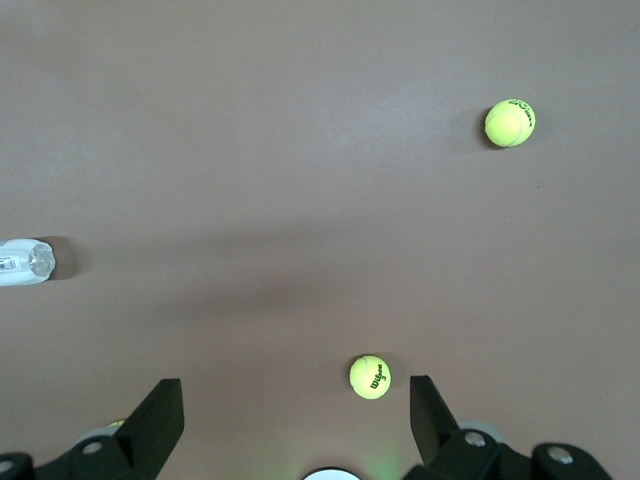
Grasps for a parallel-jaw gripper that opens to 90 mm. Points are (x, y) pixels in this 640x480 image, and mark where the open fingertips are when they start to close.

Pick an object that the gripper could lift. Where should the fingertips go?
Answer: [[344, 378], [395, 370]]

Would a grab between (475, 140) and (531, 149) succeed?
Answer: No

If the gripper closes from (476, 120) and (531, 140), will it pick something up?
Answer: Yes

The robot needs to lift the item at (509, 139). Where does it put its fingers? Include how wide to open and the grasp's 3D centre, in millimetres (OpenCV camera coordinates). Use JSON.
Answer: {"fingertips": [[503, 94], [510, 152]], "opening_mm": 84, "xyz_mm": [272, -173, 567]}

